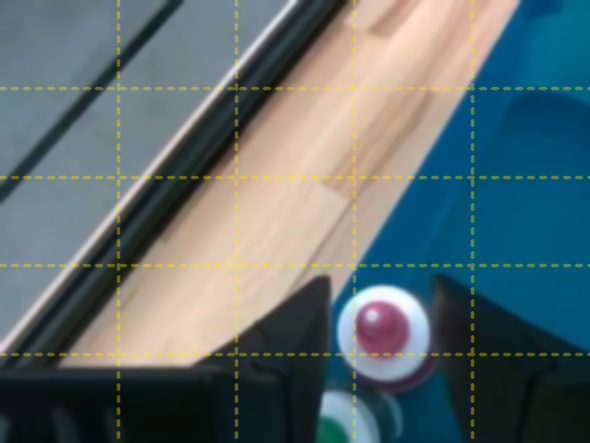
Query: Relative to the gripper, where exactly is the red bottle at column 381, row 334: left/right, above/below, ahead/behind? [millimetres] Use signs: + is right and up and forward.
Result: -1, -10, -4
